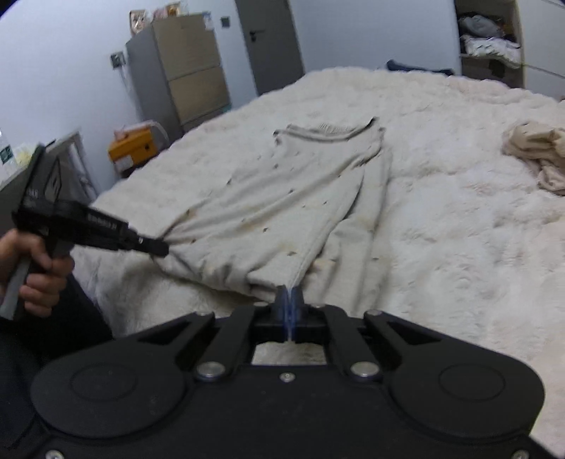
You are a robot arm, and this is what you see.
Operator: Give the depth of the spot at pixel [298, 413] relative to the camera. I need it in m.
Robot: Its depth is about 0.044 m.
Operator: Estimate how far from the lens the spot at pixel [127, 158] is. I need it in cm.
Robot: Somewhere near 108.5 cm.
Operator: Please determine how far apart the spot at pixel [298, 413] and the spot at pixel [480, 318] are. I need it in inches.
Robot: The distance is about 8.7 in.
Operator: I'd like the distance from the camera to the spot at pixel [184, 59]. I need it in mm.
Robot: That's 1115 mm.
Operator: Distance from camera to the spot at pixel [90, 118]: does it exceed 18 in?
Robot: yes
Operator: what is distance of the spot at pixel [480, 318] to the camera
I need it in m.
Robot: Roughly 0.183 m.
